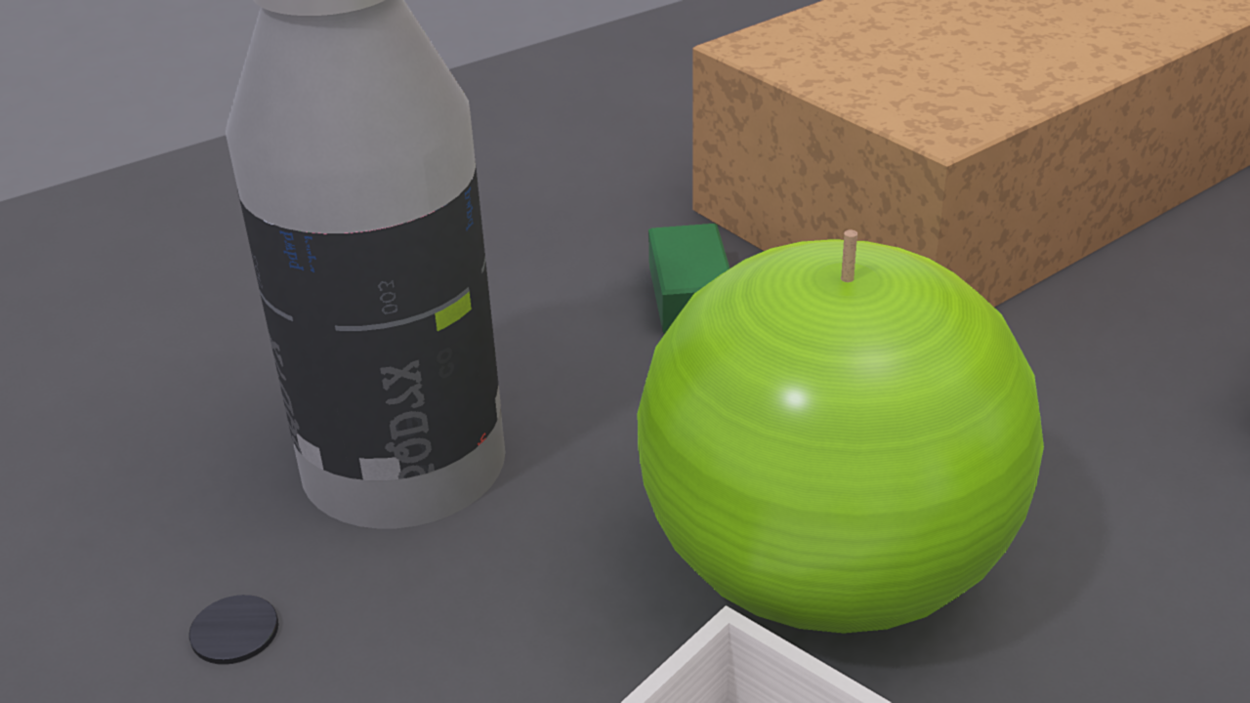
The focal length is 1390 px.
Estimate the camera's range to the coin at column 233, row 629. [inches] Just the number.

11.8

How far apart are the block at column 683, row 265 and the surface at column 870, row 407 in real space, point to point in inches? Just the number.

5.8

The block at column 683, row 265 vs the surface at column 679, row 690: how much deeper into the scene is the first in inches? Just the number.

5.2

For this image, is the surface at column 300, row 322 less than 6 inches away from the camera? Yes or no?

No

